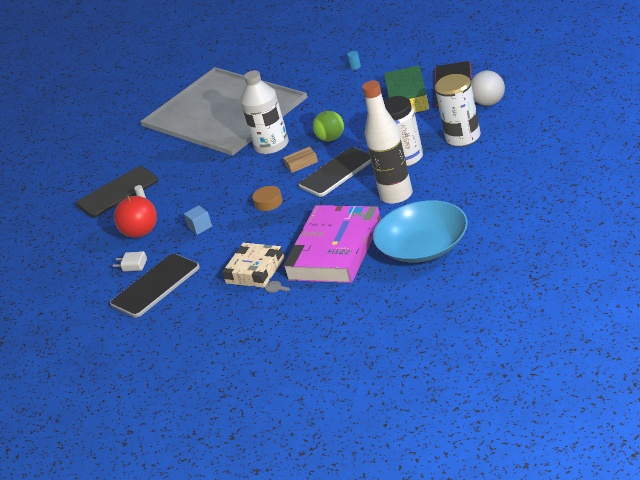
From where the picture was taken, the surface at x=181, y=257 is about 2.82 m away.
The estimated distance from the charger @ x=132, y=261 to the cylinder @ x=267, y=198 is 0.27 m.
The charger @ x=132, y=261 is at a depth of 2.82 m.
